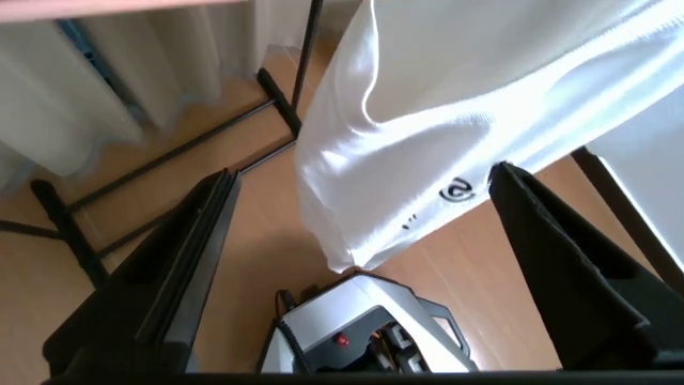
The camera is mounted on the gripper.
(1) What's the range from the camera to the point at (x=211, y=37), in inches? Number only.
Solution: 40.5
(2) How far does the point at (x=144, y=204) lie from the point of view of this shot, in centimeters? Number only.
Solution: 110.2
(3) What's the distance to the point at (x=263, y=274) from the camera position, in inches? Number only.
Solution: 44.3
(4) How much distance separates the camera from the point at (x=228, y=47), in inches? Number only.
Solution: 44.0
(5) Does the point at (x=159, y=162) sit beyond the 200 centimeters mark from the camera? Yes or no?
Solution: No
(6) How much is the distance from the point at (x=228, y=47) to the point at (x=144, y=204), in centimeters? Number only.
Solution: 57.3
